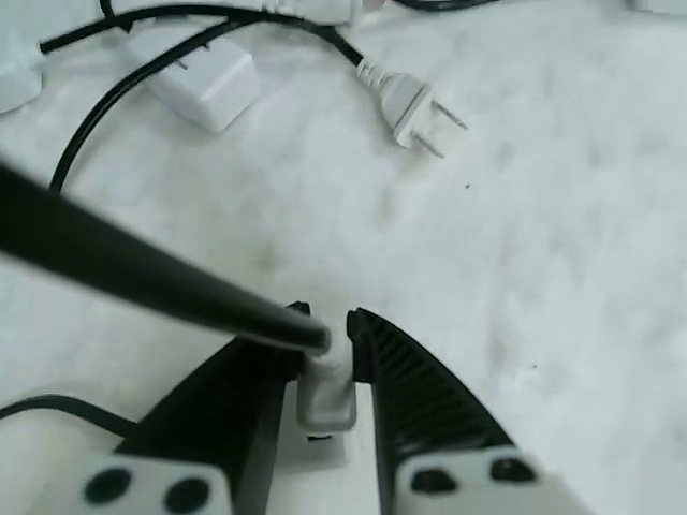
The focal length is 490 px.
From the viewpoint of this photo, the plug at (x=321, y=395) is 120 millimeters away.
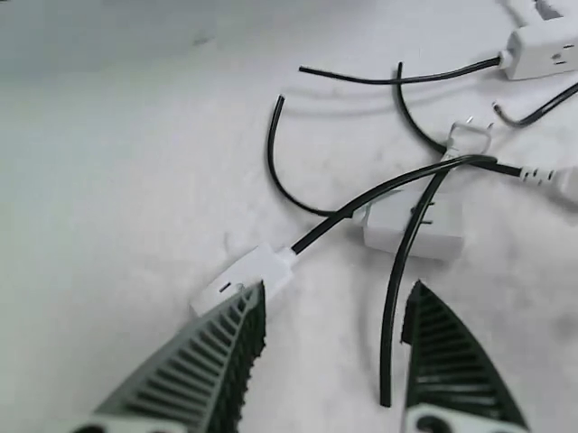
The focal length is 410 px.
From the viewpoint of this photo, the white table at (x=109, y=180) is 239 millimeters away.
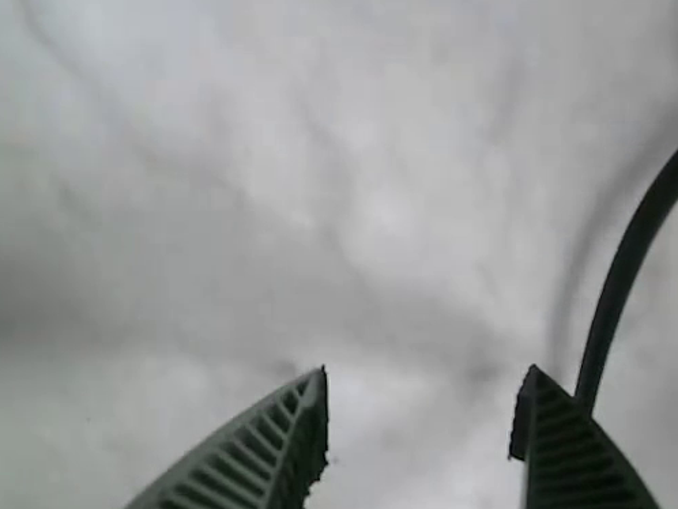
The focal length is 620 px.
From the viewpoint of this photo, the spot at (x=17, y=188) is 106 millimeters away.
